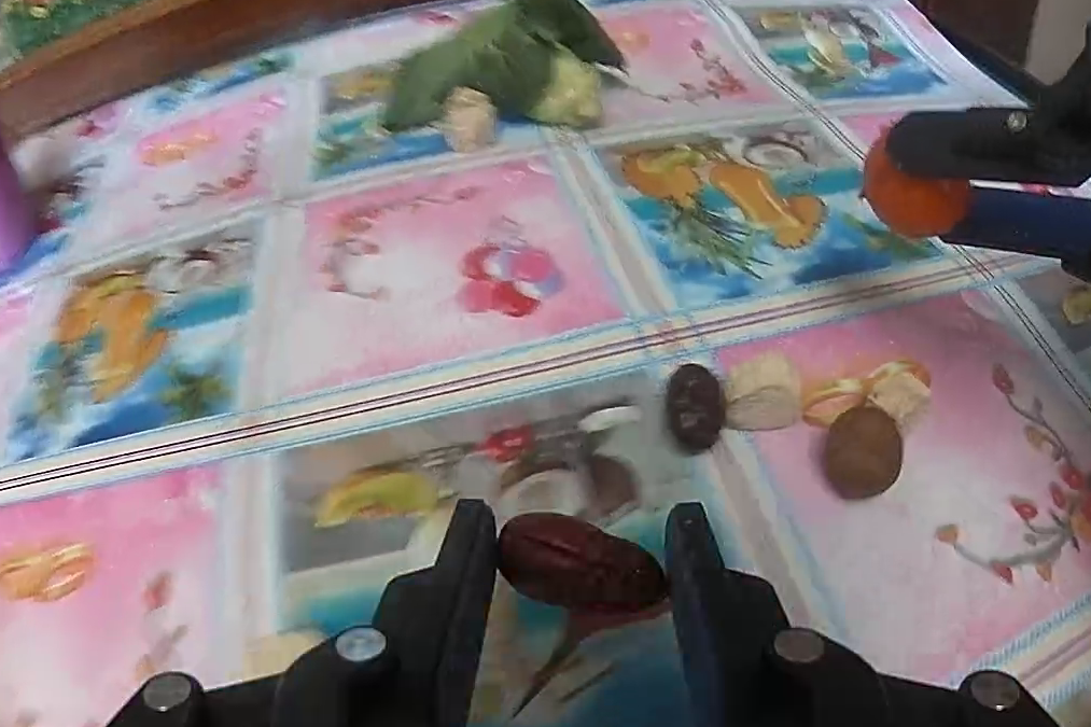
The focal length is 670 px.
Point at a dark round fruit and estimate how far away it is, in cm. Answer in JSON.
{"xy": [691, 394], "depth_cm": 18.7}
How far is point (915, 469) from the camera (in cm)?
18.3
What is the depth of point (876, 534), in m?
0.169
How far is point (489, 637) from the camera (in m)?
0.156
